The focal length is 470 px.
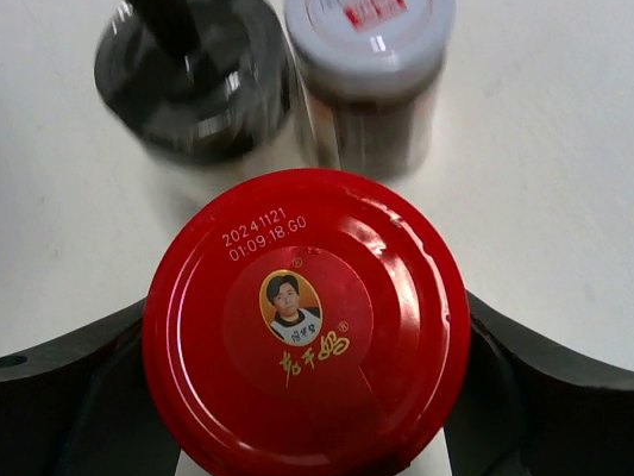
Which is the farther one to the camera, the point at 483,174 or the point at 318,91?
the point at 483,174

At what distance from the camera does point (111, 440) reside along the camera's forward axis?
0.286ft

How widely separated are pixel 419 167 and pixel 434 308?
0.167m

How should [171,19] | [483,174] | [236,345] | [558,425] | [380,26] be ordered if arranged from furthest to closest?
[483,174] → [380,26] → [171,19] → [236,345] → [558,425]

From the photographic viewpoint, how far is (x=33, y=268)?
25.0 cm

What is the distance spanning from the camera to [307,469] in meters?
0.079

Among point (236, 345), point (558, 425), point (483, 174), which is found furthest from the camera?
point (483, 174)

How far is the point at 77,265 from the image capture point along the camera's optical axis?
247mm

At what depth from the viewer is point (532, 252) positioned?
0.731 feet

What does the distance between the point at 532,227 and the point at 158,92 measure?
181 mm

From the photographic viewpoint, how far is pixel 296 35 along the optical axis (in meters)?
0.161

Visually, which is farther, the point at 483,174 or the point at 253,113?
the point at 483,174

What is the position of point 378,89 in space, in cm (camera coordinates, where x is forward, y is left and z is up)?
(16.4, -2.2, 5.3)

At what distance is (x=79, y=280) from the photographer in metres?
0.245

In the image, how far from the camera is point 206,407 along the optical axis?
8.2cm

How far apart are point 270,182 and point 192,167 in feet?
0.221

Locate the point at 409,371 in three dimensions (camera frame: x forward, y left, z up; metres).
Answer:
(0.082, -0.017, -0.024)

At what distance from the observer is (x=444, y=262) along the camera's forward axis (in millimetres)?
91

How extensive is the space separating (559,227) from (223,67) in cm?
17.7

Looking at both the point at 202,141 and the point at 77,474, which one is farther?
the point at 202,141

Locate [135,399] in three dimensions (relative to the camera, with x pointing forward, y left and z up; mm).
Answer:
(97, 37, -33)

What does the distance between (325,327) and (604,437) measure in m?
0.046

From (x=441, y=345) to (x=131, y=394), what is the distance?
0.062m
